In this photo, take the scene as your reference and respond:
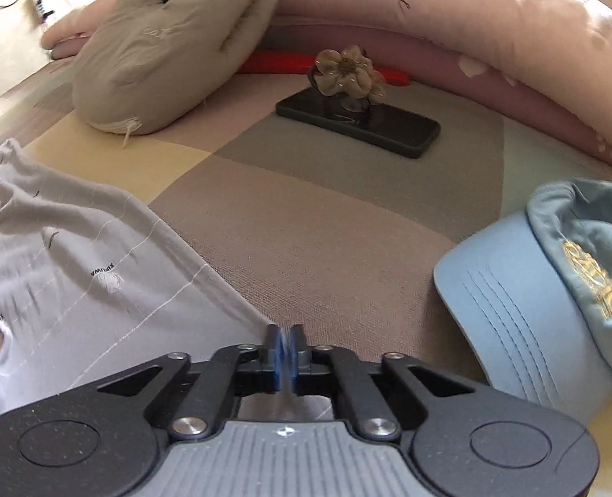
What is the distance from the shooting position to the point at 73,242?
0.213 m

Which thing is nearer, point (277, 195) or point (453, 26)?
point (277, 195)

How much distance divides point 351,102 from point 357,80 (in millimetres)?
24

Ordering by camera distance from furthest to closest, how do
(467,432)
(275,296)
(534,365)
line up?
(275,296) > (534,365) > (467,432)

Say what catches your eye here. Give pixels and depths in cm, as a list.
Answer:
- light blue cap (547, 308): 13.4 cm
- flower clip (347, 70): 26.7 cm
- garment (81, 290): 18.3 cm
- black phone (357, 122): 28.3 cm

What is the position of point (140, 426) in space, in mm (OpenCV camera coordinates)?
(-32, 35, 49)

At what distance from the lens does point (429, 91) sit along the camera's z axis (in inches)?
14.19

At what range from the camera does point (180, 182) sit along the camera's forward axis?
249mm

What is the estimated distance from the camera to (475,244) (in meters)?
0.195

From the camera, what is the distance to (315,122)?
0.295m

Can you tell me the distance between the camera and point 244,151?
27.3 cm

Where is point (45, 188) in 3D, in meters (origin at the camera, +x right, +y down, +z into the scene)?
(-0.287, -0.071, 0.265)

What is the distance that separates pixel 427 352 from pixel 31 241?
33.2 cm

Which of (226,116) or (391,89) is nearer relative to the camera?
(226,116)

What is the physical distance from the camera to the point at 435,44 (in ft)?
1.030

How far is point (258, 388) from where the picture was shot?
0.309 feet

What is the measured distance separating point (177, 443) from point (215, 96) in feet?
1.276

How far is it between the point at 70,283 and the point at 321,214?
0.191 m
